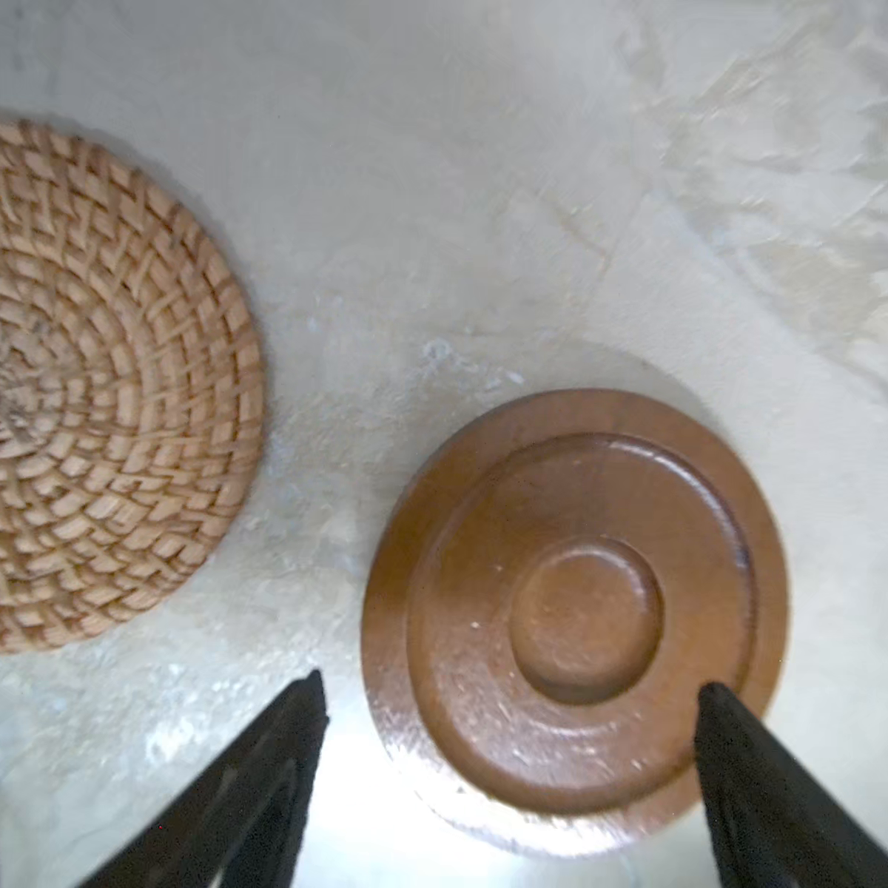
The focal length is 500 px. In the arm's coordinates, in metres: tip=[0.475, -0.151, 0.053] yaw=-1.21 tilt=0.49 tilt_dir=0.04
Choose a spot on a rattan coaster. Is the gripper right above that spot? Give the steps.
Rattan coaster: at (44, 365)
Going straight down, the gripper lands at: (484, 652)
Error right in the picture ≈ -0.095 m
Error up in the picture ≈ 0.065 m
Picture right, in the arm's axes = (cos(yaw), sin(yaw)) = (cos(-1.21), sin(-1.21)) = (0.353, -0.936)
Picture up, in the arm's axes = (-sin(yaw), cos(yaw)) = (0.936, 0.353)
Move = error right · picture right + error up · picture up = -0.095 · (0.353, -0.936) + 0.065 · (0.936, 0.353) = (0.027, 0.112) m
New position = tip + move = (0.475, -0.151) + (0.027, 0.112) = (0.502, -0.039) m
Length of the move = √(0.027² + 0.112²) = 0.115 m
Lined up (within 0.02 m)? 0.115 ≥ 0.02, so no
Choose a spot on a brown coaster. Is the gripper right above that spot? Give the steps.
Brown coaster: at (576, 584)
Going straight down, the gripper lands at: (484, 652)
Error right in the picture ≈ 0.025 m
Error up in the picture ≈ 0.014 m
Picture right, in the arm's axes = (cos(yaw), sin(yaw)) = (cos(-1.21), sin(-1.21)) = (0.353, -0.936)
Picture up, in the arm's axes = (-sin(yaw), cos(yaw)) = (0.936, 0.353)
Move = error right · picture right + error up · picture up = 0.025 · (0.353, -0.936) + 0.014 · (0.936, 0.353) = (0.022, -0.018) m
New position = tip + move = (0.475, -0.151) + (0.022, -0.018) = (0.497, -0.169) m
Length of the move = √(0.022² + (-0.018)²) = 0.028 m
Lined up (within 0.02 m)? 0.028 ≥ 0.02, so no
